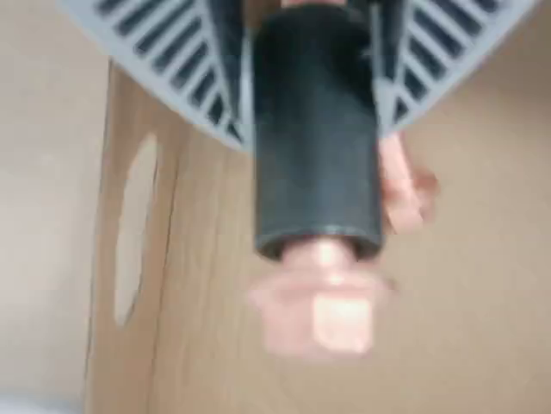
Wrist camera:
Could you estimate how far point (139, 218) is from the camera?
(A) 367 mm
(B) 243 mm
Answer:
B
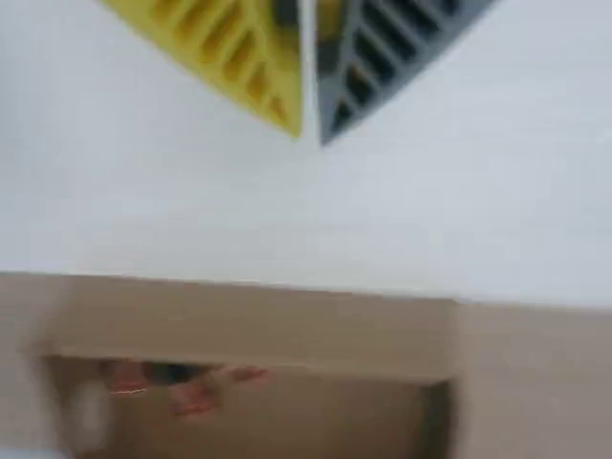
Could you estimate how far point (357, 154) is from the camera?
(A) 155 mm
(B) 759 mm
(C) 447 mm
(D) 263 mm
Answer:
D
